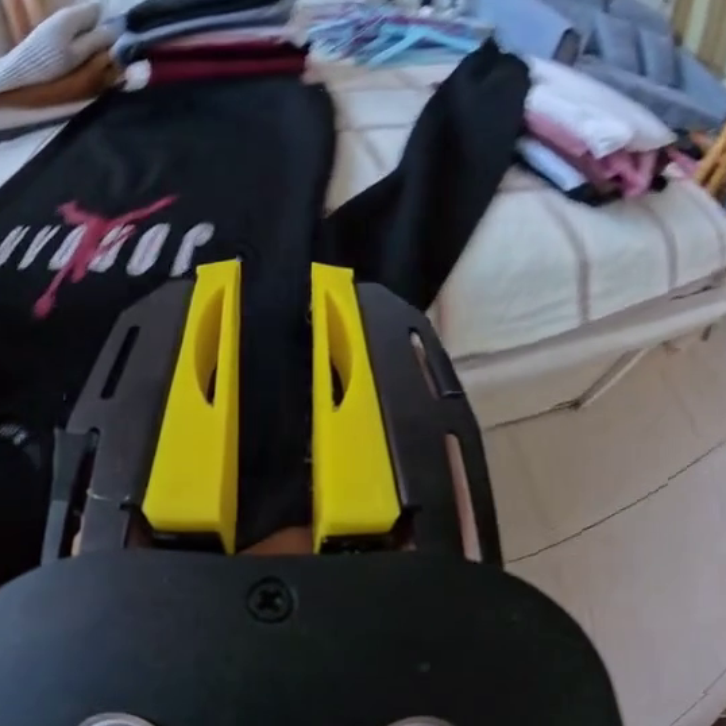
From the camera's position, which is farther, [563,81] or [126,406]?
[563,81]

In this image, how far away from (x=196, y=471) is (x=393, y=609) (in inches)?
1.62

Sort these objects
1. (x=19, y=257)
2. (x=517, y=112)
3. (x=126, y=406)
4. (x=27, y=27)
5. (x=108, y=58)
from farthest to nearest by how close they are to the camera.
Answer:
(x=27, y=27) → (x=108, y=58) → (x=517, y=112) → (x=19, y=257) → (x=126, y=406)

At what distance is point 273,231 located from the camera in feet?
0.97

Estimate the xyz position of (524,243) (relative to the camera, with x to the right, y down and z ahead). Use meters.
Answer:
(0.158, -0.108, 0.342)

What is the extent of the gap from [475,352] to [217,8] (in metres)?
0.58

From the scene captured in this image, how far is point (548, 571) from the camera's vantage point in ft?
2.21

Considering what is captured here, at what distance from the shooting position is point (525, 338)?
355mm

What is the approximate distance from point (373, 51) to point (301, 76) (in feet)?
1.05

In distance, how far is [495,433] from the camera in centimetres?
81.8

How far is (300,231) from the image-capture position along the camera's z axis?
294mm

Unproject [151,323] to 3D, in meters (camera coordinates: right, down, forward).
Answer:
(-0.052, -0.009, 0.084)

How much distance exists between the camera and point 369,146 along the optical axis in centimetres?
40.7

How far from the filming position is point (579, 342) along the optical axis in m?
0.39

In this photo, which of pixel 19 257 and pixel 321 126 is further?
pixel 321 126

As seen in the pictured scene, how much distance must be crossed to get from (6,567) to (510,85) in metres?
0.68

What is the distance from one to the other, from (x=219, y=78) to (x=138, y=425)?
63.3 cm

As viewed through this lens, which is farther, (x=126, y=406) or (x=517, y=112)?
(x=517, y=112)

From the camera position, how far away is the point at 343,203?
0.32 metres

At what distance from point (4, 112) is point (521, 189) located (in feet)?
2.79

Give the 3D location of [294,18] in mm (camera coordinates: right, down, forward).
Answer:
(-75, -521, 421)

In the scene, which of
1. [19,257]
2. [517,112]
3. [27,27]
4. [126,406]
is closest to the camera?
[126,406]

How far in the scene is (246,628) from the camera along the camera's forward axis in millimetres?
44
